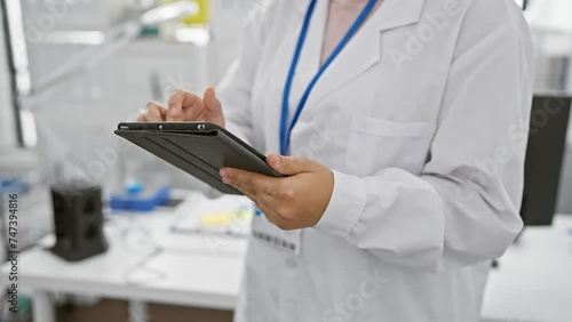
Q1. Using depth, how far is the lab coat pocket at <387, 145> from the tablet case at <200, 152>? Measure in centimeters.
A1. Roughly 26.1 cm

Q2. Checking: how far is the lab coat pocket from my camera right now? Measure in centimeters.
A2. Roughly 108.8 cm

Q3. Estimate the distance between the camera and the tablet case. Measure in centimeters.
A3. Roughly 97.8 cm

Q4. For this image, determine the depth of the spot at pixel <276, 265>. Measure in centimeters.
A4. Roughly 121.0 cm

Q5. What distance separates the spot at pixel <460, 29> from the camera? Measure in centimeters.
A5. Roughly 104.9 cm

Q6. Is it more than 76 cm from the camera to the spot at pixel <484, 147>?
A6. Yep

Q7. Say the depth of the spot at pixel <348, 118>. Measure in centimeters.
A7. Roughly 109.8 cm

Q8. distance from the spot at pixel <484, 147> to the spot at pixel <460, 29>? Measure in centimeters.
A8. Roughly 15.7 cm

